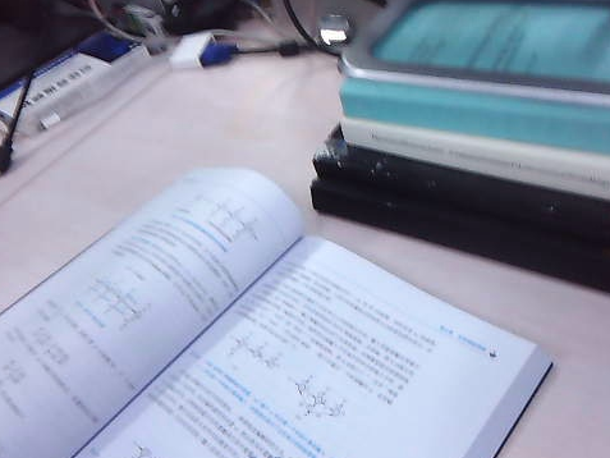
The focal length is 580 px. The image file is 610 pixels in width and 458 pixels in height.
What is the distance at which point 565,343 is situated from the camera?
0.343 meters

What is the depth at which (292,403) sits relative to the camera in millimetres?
341

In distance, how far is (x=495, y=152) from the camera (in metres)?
0.383

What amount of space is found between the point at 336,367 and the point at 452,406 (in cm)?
7.1

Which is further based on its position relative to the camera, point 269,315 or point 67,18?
point 67,18

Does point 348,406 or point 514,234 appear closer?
point 348,406

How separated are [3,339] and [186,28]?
1.708 feet

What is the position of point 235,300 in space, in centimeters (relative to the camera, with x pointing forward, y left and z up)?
(40.7, 4.8, -5.0)

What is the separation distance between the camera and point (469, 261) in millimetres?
405

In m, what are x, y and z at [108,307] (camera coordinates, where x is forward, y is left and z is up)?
(0.373, 0.125, -0.050)

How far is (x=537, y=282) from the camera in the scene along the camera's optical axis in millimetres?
379

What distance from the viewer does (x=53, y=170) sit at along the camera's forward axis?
624 mm

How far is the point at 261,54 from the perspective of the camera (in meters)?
0.712

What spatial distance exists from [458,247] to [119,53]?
21.24 inches

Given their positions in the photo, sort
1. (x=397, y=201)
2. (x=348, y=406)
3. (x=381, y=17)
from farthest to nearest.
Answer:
(x=381, y=17), (x=397, y=201), (x=348, y=406)

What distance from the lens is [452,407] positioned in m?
0.320

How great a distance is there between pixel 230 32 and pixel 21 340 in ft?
1.686

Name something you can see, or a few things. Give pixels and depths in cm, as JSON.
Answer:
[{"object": "thick white-paged paperback book", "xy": [253, 358], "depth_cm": 36.7}]
